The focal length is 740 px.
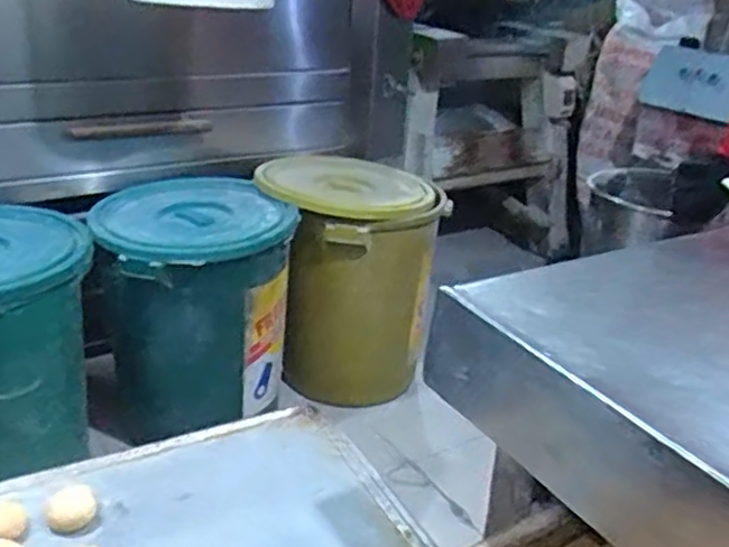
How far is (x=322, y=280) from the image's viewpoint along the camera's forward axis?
1745 millimetres

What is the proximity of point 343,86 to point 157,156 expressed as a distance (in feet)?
1.70

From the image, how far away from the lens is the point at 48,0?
144.3 cm

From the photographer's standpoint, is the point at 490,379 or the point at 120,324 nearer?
the point at 490,379

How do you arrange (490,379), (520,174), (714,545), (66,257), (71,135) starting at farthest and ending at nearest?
1. (520,174)
2. (71,135)
3. (66,257)
4. (490,379)
5. (714,545)

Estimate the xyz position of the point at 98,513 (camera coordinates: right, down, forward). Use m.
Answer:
(-0.272, 0.246, 0.757)

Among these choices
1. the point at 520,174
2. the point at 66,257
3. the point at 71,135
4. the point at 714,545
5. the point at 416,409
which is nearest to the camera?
the point at 714,545

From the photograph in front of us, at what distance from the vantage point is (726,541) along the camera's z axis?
46.2 centimetres

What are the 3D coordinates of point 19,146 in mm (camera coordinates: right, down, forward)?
(-696, -257, 1486)

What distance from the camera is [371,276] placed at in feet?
5.47

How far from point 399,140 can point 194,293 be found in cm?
82.1

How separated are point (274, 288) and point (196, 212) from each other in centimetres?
24.5

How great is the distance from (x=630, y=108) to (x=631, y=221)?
387mm

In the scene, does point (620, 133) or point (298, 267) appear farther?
point (620, 133)

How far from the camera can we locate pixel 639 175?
1.84m

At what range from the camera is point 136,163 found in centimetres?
172.1

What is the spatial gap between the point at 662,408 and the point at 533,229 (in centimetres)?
201.9

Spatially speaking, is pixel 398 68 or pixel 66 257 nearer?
pixel 66 257

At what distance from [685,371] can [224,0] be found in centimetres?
93.6

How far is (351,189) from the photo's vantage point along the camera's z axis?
1.77 meters

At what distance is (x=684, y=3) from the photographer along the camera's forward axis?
5.319ft

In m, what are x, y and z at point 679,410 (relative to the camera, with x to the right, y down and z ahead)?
(0.226, 0.099, 0.539)

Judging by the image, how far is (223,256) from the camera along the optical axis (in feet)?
4.94
